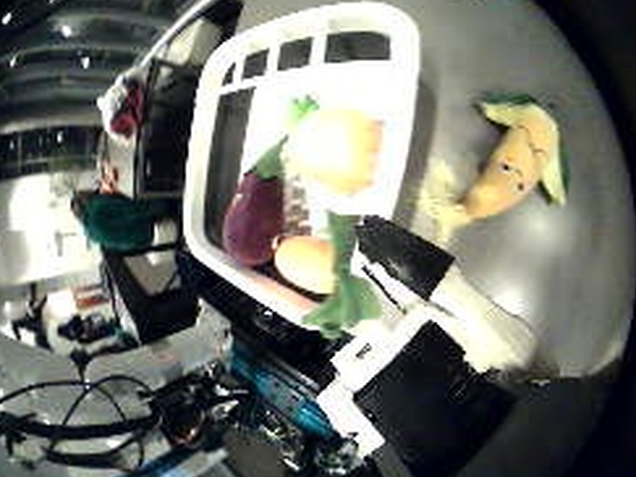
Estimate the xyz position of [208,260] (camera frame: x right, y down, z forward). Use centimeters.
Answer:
(-18.2, 3.6, 29.3)

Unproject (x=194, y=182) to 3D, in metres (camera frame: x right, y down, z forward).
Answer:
(-0.210, -0.104, 0.295)

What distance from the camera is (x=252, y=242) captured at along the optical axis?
0.773 feet

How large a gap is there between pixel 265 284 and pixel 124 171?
157.9cm

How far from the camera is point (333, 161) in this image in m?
0.17

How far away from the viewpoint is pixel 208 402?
0.28 m

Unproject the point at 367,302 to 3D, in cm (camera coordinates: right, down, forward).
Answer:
(4.7, 5.8, 17.6)

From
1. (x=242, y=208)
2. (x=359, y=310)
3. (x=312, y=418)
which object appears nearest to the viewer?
(x=359, y=310)

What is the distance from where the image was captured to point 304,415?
0.32 metres

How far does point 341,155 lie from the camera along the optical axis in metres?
0.16

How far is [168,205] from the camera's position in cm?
161.2

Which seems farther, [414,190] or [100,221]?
[100,221]

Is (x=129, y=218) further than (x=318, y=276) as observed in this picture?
Yes

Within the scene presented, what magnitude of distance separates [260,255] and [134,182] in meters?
1.25

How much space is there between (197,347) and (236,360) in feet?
0.34

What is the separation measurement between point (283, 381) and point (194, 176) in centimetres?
42.6

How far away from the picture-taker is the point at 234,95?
0.948 ft

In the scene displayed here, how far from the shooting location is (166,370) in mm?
261

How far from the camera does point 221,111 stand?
0.931 ft

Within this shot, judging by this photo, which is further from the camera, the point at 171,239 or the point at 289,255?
the point at 171,239

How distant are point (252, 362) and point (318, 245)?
13.35 inches

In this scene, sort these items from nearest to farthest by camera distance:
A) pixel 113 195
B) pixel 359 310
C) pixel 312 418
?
pixel 359 310 < pixel 312 418 < pixel 113 195
